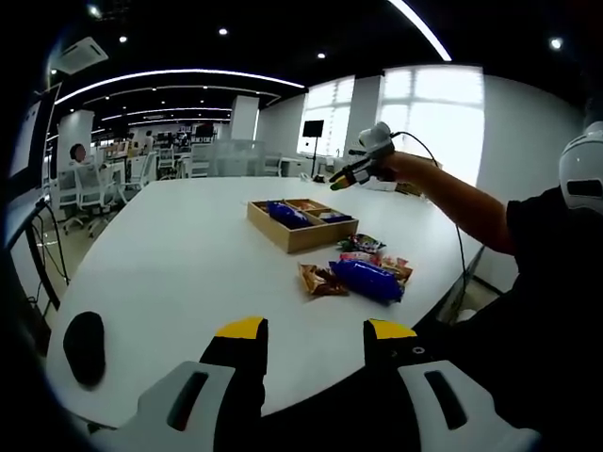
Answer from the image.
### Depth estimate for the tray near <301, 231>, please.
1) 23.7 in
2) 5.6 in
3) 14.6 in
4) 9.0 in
3) 14.6 in

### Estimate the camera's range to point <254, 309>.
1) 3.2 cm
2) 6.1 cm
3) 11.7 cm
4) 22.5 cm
4) 22.5 cm

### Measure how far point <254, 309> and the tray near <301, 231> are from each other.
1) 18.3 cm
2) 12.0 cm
1) 18.3 cm

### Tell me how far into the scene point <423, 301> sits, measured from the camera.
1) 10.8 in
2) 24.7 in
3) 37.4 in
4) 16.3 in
1) 10.8 in

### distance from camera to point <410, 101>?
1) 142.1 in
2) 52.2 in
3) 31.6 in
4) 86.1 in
4) 86.1 in

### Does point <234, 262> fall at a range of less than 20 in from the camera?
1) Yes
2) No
1) Yes

